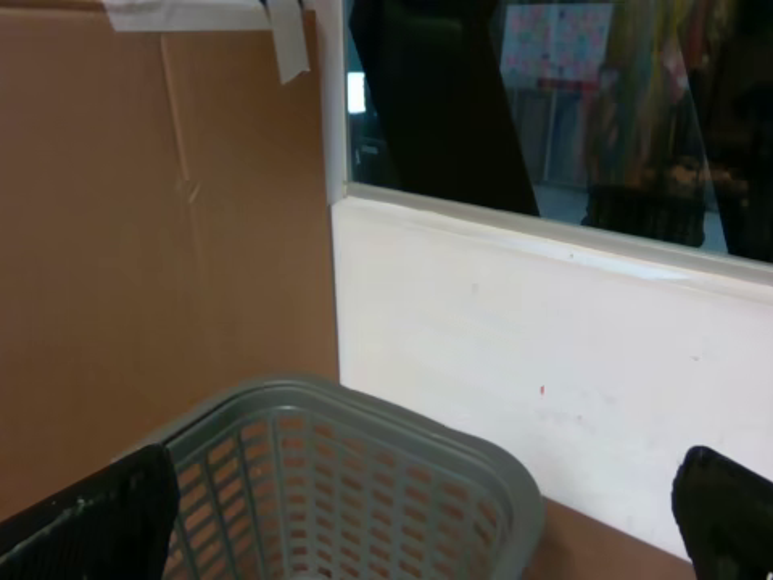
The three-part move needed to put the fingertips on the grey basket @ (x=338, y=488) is 8 centimetres left, 32 centimetres down and 30 centimetres forward.
